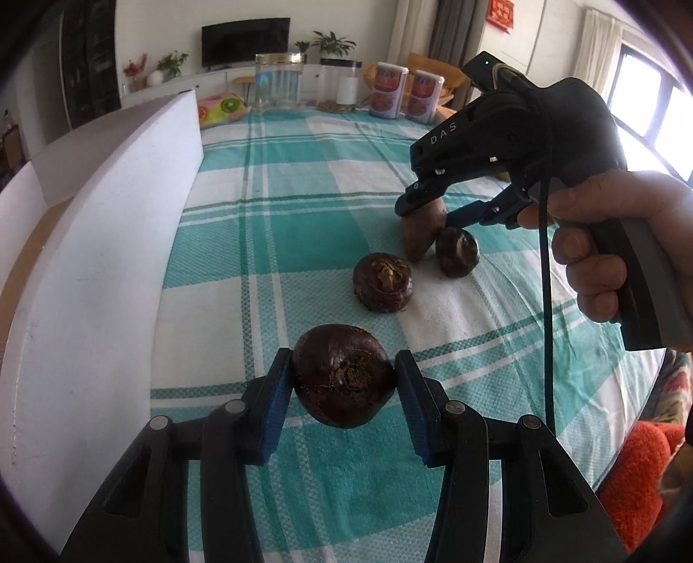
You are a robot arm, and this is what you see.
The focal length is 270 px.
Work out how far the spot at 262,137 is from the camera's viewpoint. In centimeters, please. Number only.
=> 33.9
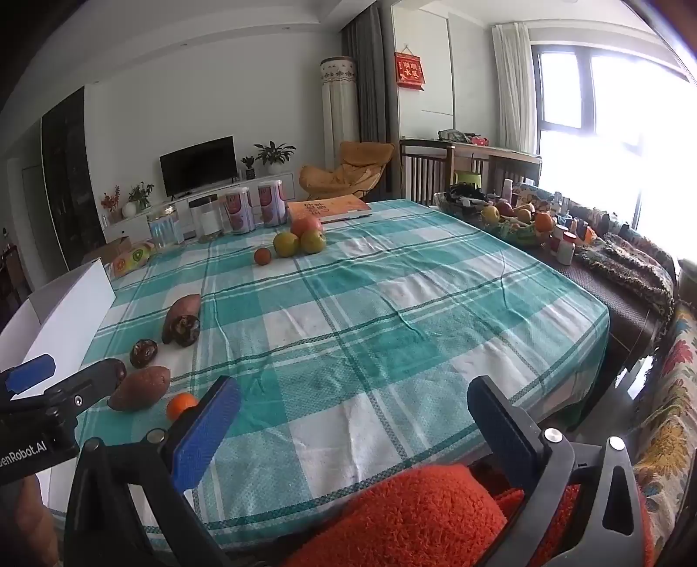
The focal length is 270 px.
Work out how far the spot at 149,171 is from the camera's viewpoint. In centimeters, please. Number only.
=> 206.7
